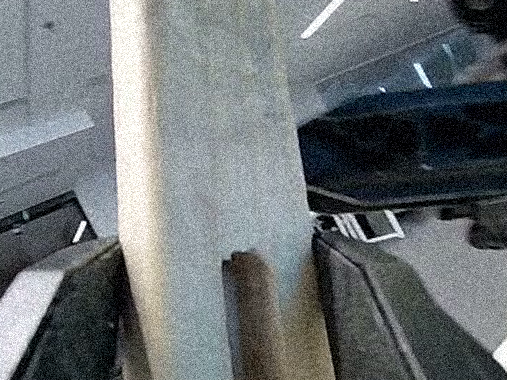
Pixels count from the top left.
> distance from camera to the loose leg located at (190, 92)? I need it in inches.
3.6 inches
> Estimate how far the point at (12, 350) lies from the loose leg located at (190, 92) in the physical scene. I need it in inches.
2.3 inches
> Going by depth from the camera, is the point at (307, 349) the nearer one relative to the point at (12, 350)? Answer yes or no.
no
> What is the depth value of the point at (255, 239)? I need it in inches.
3.4 inches
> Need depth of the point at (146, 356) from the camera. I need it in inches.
2.9 inches
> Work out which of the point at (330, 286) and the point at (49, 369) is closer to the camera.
the point at (49, 369)
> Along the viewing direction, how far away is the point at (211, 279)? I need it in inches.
3.1 inches
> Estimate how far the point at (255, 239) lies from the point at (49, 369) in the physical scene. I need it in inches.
1.7 inches
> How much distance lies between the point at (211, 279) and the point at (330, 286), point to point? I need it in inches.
0.9 inches
